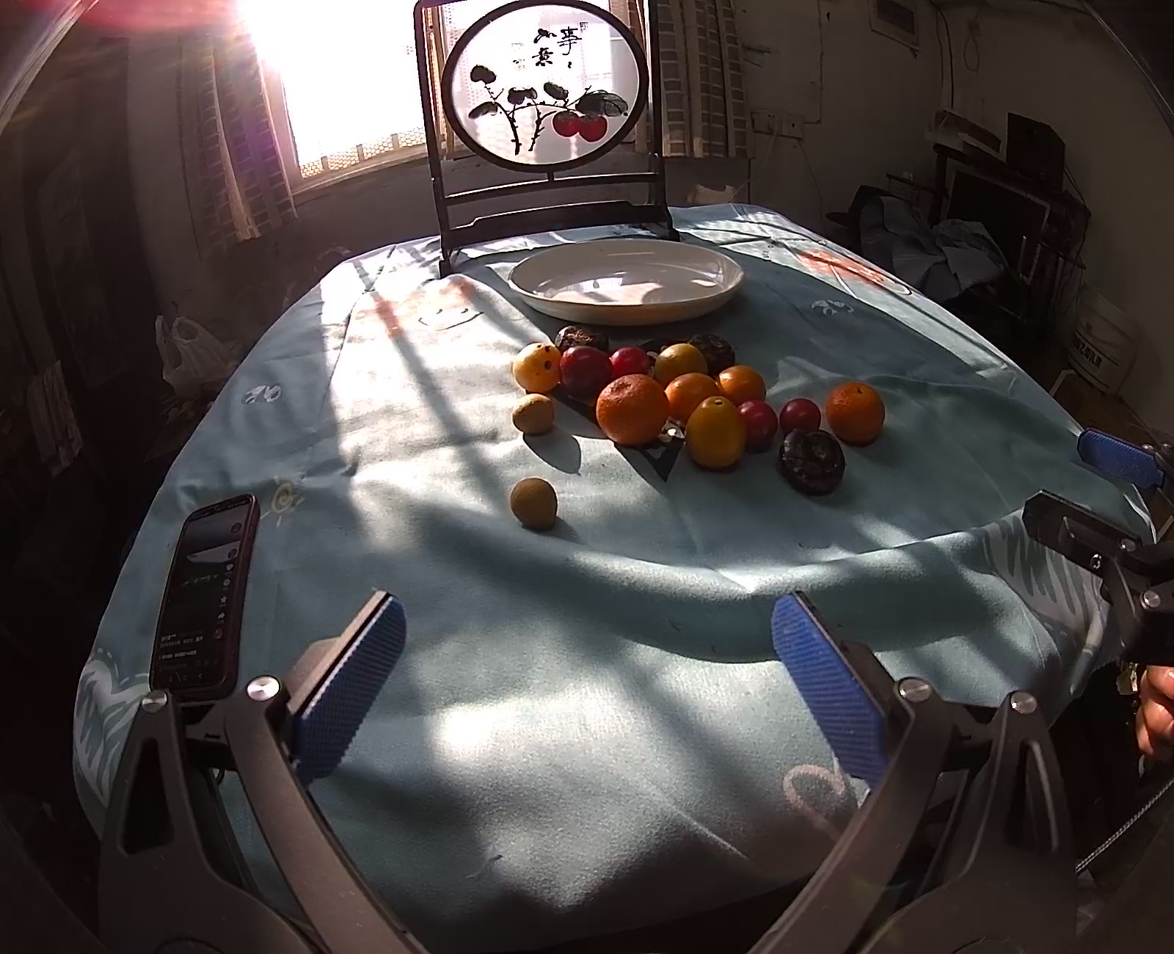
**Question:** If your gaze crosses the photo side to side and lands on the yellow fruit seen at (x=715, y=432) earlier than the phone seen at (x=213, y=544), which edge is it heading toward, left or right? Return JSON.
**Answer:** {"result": "left"}

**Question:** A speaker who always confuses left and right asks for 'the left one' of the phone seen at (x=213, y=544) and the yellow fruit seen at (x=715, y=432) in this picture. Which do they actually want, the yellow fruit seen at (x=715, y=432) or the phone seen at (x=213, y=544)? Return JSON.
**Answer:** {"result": "the yellow fruit"}

